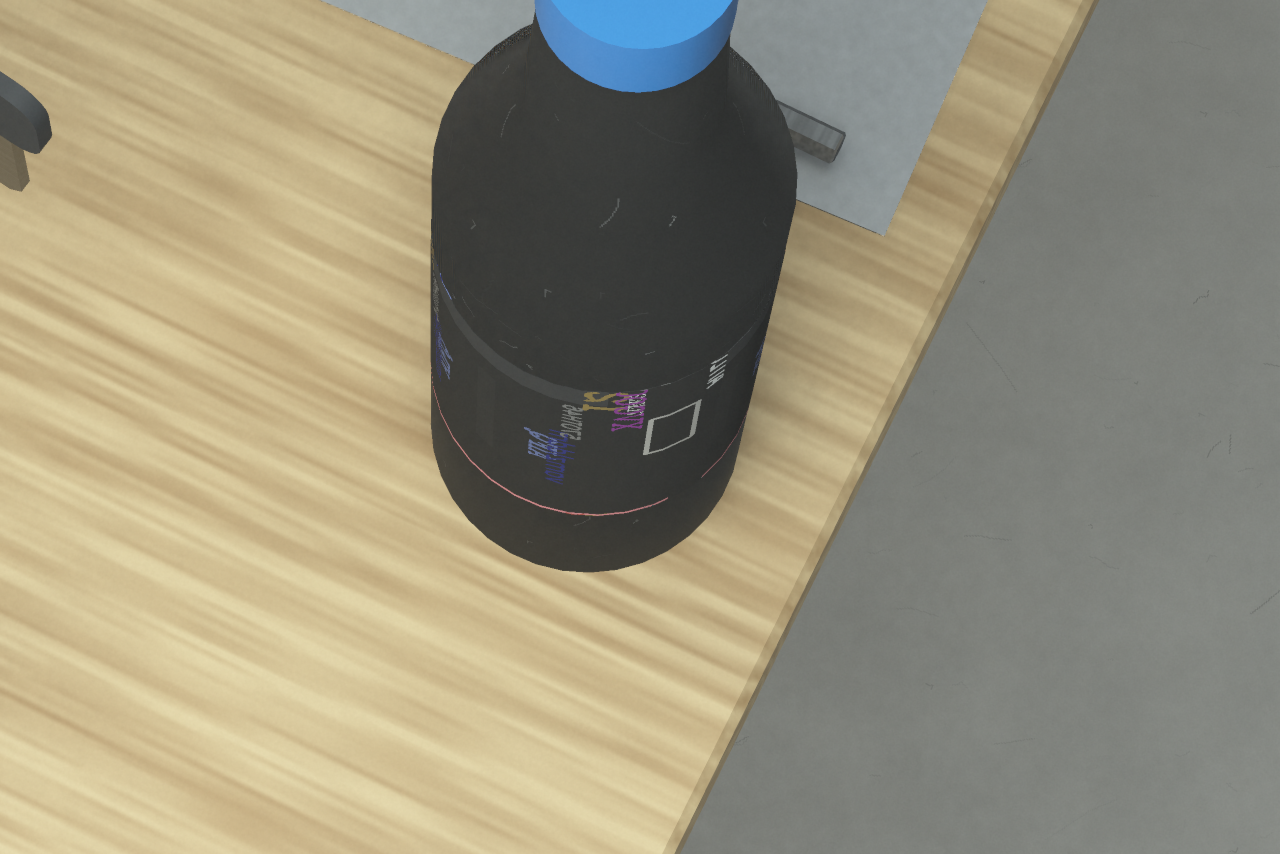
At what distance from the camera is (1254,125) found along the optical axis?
5.608ft

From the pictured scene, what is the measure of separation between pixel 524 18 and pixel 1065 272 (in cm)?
82.5

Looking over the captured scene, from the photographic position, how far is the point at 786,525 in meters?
0.857

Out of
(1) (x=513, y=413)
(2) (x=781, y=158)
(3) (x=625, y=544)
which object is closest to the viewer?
(2) (x=781, y=158)

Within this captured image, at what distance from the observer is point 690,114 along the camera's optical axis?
0.669 m

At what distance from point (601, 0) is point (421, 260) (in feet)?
0.774

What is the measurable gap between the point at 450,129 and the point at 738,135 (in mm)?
52

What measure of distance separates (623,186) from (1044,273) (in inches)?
39.86

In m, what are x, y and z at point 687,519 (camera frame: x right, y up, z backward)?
(0.009, -0.017, -0.841)

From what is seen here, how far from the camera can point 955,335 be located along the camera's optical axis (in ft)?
5.508

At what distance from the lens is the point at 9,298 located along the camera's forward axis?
0.863m

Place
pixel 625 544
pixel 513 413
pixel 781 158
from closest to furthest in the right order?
1. pixel 781 158
2. pixel 513 413
3. pixel 625 544

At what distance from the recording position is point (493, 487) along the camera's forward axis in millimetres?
819

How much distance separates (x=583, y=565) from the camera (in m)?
0.848

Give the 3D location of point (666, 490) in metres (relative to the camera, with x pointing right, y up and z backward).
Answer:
(0.005, -0.012, -0.809)

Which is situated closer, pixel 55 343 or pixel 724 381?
pixel 724 381

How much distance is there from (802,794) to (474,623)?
2.582 ft

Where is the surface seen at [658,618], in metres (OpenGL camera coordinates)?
(0.004, -0.037, -0.851)

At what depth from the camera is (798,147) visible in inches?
34.47

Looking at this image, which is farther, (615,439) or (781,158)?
(615,439)

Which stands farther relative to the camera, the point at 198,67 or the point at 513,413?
the point at 198,67

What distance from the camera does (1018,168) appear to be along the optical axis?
170.0cm

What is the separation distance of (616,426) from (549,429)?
0.52 inches
